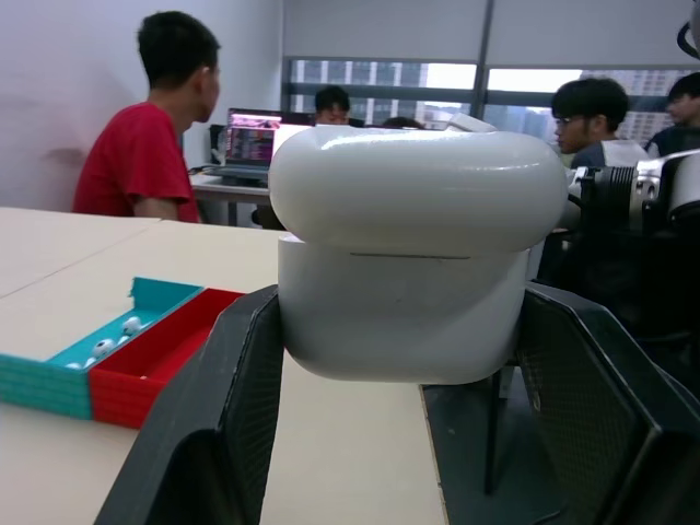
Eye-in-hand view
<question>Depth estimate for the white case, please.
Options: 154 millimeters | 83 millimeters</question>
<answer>83 millimeters</answer>
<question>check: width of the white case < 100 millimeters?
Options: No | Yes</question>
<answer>Yes</answer>
